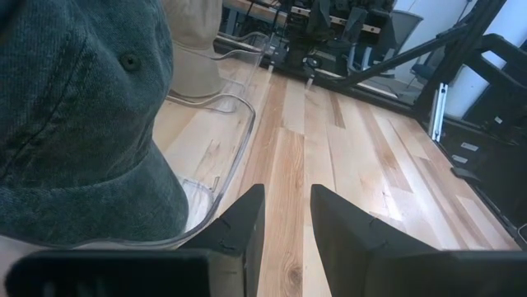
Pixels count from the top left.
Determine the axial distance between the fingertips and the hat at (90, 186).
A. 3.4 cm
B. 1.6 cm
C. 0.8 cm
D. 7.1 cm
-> A
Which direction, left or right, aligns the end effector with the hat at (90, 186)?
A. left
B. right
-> A
